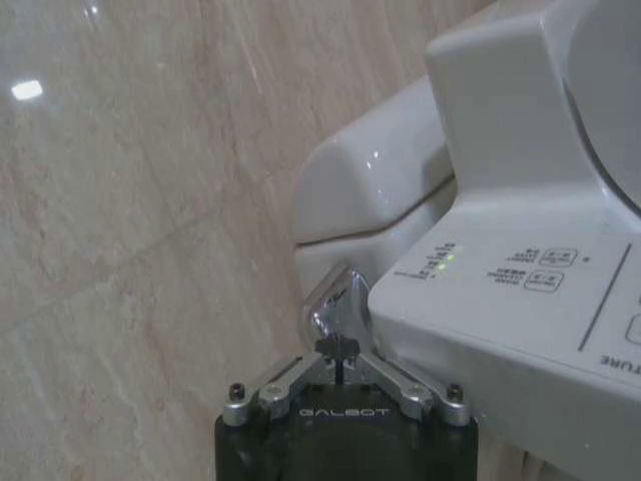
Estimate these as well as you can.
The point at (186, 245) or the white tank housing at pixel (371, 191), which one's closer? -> the white tank housing at pixel (371, 191)
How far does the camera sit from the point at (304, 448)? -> about 11.0cm
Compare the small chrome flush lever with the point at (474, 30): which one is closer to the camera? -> the point at (474, 30)
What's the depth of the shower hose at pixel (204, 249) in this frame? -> This image doesn't seem to have a shower hose in it.
